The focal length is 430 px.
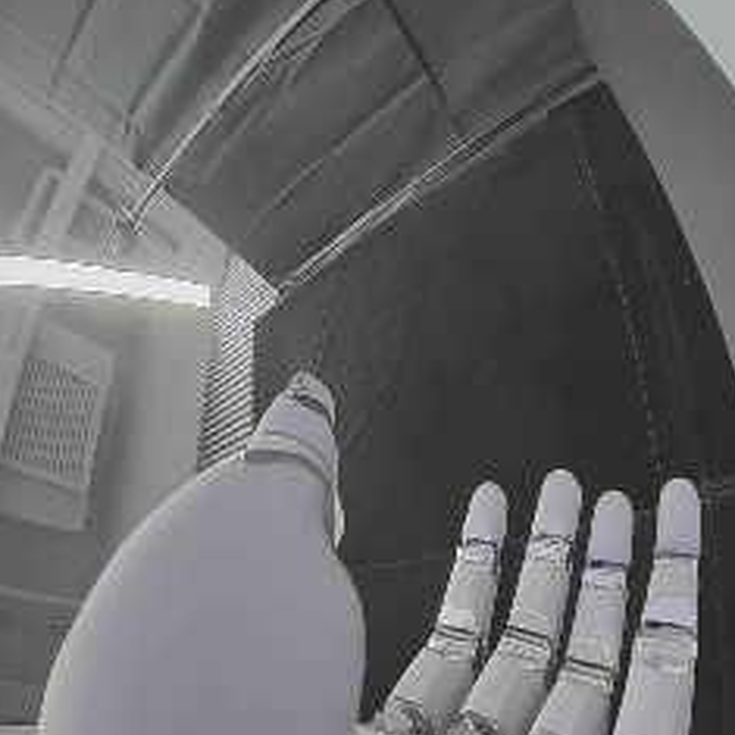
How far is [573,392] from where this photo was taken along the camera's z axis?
0.78 m

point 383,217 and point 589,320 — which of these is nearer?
point 589,320

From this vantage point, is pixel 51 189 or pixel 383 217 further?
pixel 51 189

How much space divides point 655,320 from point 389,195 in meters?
0.86

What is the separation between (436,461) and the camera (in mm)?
885

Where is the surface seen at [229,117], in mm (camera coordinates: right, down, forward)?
(-391, -604, 1168)

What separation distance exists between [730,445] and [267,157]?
1312mm

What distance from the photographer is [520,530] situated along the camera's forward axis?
0.75 meters

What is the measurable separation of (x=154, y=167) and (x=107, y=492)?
1.38 m

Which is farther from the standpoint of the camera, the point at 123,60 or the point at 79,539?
the point at 79,539

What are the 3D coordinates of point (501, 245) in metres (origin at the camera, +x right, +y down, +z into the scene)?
(0.304, -0.231, 0.950)

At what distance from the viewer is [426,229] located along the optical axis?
1.10 metres

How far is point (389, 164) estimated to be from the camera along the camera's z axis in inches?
49.90

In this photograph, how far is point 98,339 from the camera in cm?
213.4

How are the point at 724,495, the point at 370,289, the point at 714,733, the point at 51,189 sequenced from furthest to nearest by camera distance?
the point at 51,189 > the point at 370,289 > the point at 724,495 > the point at 714,733

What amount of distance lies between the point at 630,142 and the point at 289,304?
3.330ft

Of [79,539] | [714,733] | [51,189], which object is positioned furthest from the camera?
[51,189]

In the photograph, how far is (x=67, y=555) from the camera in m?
1.63

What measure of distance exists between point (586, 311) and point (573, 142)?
34.5 centimetres

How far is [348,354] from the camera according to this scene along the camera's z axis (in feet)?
3.70

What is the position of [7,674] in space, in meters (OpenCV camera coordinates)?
(-1.625, 0.991, 1.246)

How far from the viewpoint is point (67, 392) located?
1853 mm

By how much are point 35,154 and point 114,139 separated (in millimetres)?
1822
